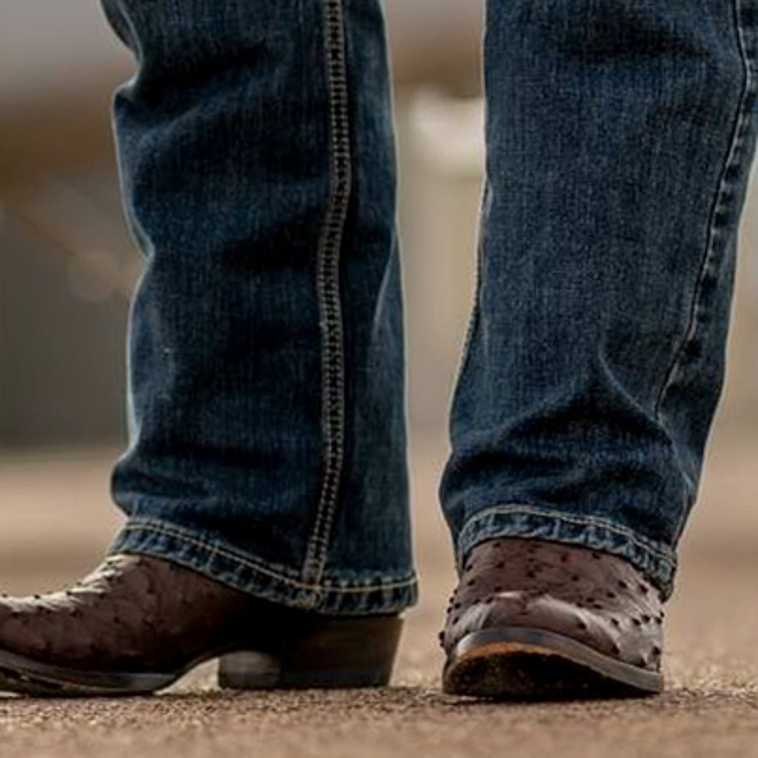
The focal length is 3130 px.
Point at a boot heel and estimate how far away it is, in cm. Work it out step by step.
Position in the image: (318, 657)
Opposite edges: (221, 676), (399, 640)
Size in the image = √((399 − 221)² + (676 − 640)²) = 182 px
Actual size ≈ 10.9 cm
Distance from the camera = focal length × actual size / size in the image = 3130 × 10.9 / 182 = 187.5 cm
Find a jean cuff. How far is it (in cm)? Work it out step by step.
Position in the image: (271, 576)
Opposite edges: (117, 538), (414, 602)
Size in the image = √((414 − 117)² + (602 − 538)²) = 304 px
Actual size ≈ 18.1 cm
Distance from the camera = focal length × actual size / size in the image = 3130 × 18.1 / 304 = 186.4 cm
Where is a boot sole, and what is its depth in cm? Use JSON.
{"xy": [234, 674], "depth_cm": 188.7}
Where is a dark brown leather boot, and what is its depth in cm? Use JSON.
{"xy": [140, 636], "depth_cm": 182.4}
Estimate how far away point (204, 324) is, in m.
1.885
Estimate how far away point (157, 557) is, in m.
1.850
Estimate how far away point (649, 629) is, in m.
1.719
